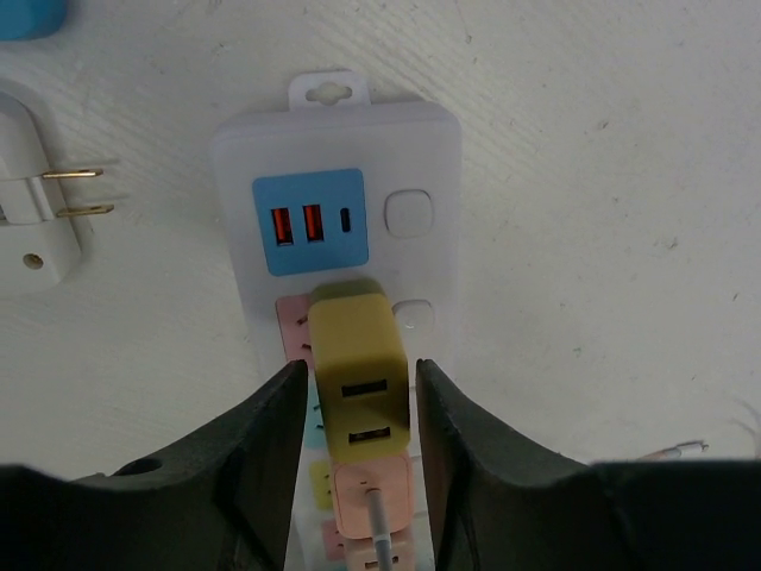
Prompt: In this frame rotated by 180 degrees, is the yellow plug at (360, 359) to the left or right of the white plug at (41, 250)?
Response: Left

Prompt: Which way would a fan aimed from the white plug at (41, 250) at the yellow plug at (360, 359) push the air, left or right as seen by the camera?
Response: Right

